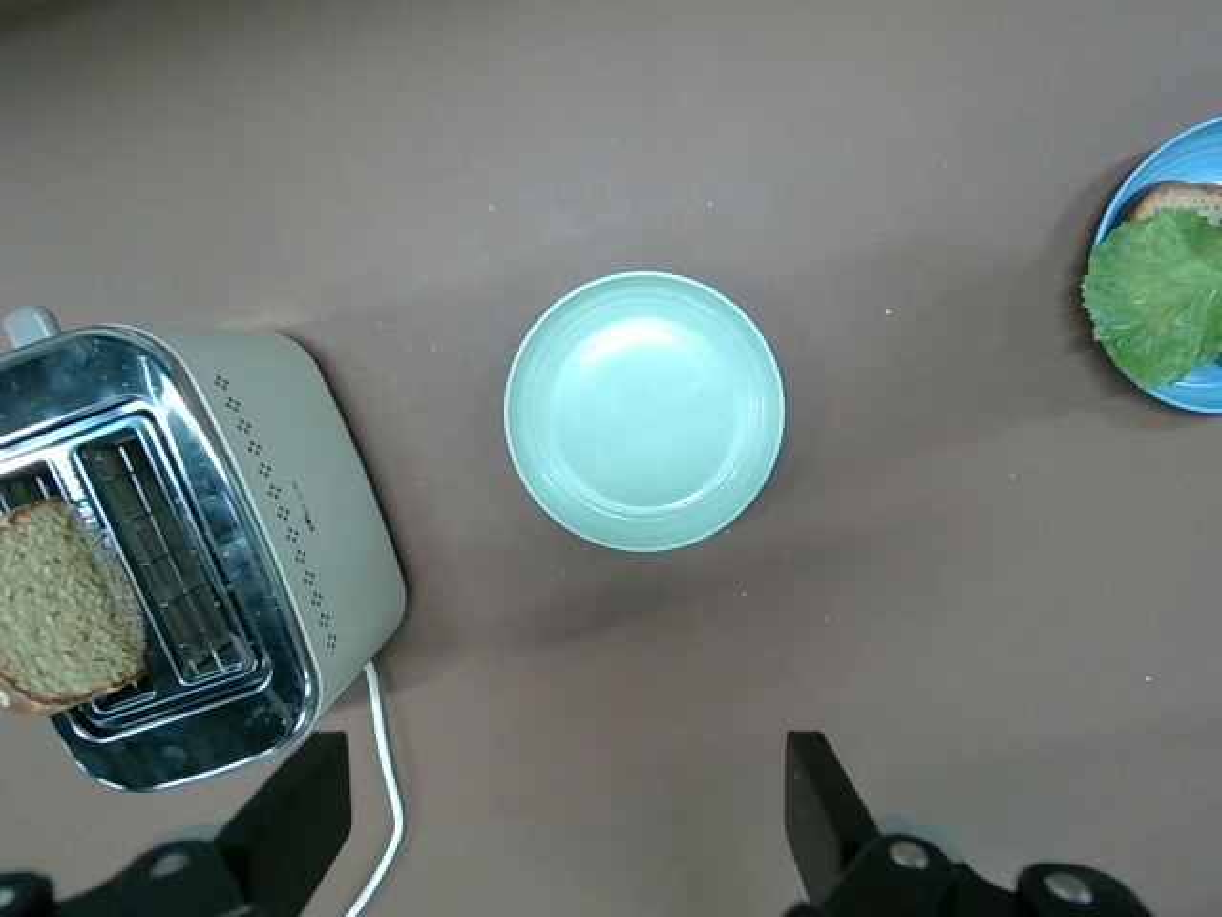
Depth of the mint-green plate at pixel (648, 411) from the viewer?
Approx. 0.543 m.

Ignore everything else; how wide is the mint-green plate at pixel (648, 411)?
Approx. 0.201 m.

